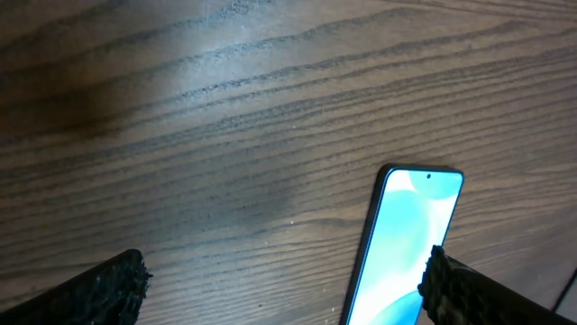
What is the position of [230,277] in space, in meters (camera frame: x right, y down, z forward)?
(-0.035, 0.067, 0.173)

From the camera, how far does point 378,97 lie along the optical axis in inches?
6.91

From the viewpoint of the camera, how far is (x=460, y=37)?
0.186 metres

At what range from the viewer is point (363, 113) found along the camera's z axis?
17.5 cm

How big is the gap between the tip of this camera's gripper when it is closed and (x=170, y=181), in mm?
78

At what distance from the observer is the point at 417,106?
190 millimetres

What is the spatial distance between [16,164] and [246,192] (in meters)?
0.098

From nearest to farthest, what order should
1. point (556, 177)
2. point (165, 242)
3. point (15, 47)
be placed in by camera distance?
point (15, 47) → point (165, 242) → point (556, 177)

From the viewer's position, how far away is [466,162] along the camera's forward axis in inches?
8.86

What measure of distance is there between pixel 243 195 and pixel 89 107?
0.081 m

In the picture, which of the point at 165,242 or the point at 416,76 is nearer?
the point at 165,242

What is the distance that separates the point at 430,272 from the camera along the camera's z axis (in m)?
0.096

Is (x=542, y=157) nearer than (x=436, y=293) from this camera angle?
No

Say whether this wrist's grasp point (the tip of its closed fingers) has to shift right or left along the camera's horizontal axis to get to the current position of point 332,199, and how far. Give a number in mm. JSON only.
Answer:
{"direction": "right", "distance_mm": 28}

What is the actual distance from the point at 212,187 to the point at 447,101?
0.164 m

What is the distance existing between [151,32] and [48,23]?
0.035 meters

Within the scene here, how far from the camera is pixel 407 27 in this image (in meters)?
0.169

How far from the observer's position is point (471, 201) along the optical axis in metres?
0.243

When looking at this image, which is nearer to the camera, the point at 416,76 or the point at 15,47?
the point at 15,47

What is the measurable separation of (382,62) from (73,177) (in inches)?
6.59

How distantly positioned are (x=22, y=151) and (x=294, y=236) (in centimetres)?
13.8

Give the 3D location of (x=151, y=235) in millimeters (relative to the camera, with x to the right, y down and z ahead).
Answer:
(-70, 36, 147)

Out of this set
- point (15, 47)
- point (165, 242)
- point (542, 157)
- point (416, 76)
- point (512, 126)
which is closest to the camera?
point (15, 47)

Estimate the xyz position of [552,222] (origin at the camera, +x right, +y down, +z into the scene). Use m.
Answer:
(0.282, 0.063, 0.311)

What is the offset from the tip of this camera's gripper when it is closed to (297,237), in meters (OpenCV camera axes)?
(0.007, 0.013, 0.088)

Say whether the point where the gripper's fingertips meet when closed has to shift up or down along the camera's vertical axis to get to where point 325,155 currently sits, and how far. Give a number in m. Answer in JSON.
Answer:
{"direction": "up", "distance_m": 0.038}

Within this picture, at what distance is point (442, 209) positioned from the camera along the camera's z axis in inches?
8.51
